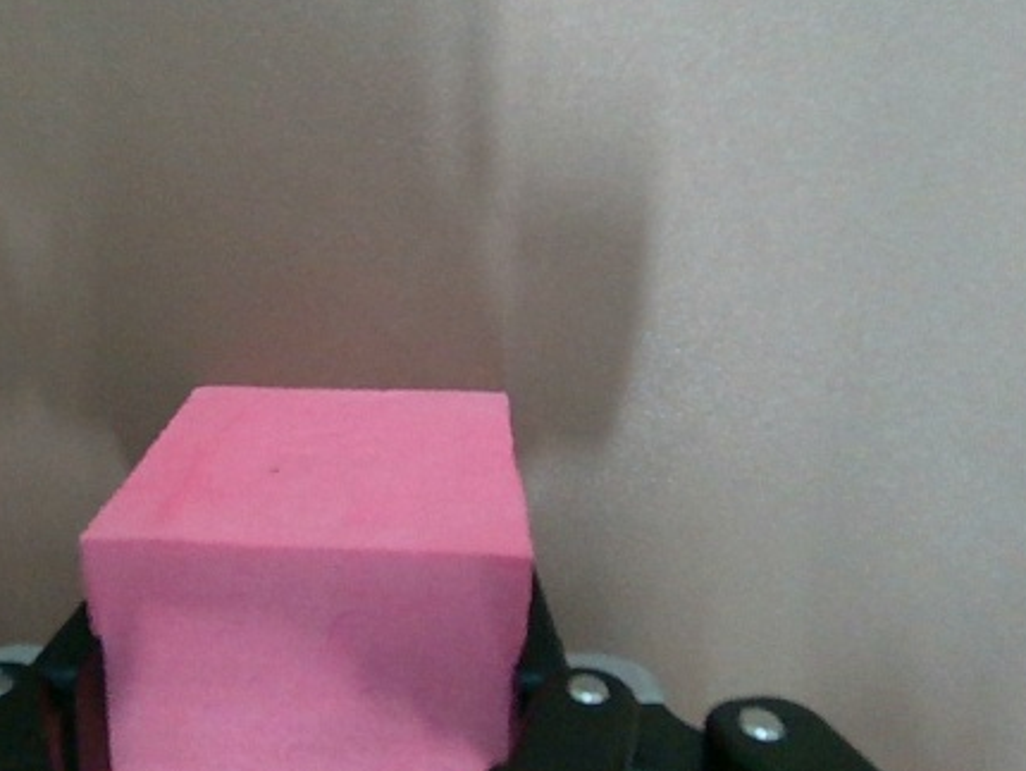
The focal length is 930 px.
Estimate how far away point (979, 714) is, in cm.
18.0
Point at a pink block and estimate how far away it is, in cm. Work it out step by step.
Pixel: (308, 569)
Edge pixels: (91, 615), (526, 615)
Apparent size = 526 - 91 = 435 px
True size ≈ 5.7 cm
Distance = focal length · true size / apparent size = 930 · 5.7 / 435 = 12.2 cm
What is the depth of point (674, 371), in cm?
17.0
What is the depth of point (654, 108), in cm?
15.9
